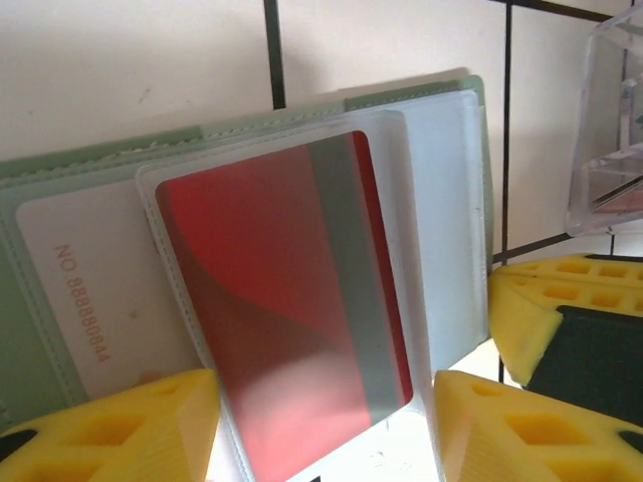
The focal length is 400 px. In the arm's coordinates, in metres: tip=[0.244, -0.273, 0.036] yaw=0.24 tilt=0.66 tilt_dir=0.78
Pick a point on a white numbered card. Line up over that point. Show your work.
White numbered card: at (91, 291)
Spot straight below the gripper: (289, 361)
Error right in the picture ~ -0.045 m
Error up in the picture ~ 0.024 m
Picture right, in the arm's axes = (cos(yaw), sin(yaw)) = (cos(0.24), sin(0.24)) = (0.971, 0.238)
Picture up, in the arm's axes = (-sin(yaw), cos(yaw)) = (-0.238, 0.971)
Move = error right * picture right + error up * picture up = -0.045 * (0.971, 0.238) + 0.024 * (-0.238, 0.971) = (-0.049, 0.013) m
Target = tip + move = (0.244, -0.273) + (-0.049, 0.013) = (0.195, -0.260) m
Distance to move = sqrt((-0.049)**2 + 0.013**2) = 0.051 m
Lined up before moving (within 0.02 m)? 0.051 >= 0.02, so no
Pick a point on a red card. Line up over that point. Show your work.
Red card: at (282, 291)
Spot straight below the gripper: (289, 361)
Error right in the picture ~ -0.002 m
Error up in the picture ~ 0.020 m
Picture right, in the arm's axes = (cos(yaw), sin(yaw)) = (cos(0.24), sin(0.24)) = (0.971, 0.238)
Picture up, in the arm's axes = (-sin(yaw), cos(yaw)) = (-0.238, 0.971)
Move = error right * picture right + error up * picture up = -0.002 * (0.971, 0.238) + 0.020 * (-0.238, 0.971) = (-0.007, 0.019) m
Target = tip + move = (0.244, -0.273) + (-0.007, 0.019) = (0.237, -0.254) m
Distance to move = sqrt((-0.007)**2 + 0.019**2) = 0.02025 m
Lined up before moving (within 0.02 m)? 0.02025 >= 0.02, so no
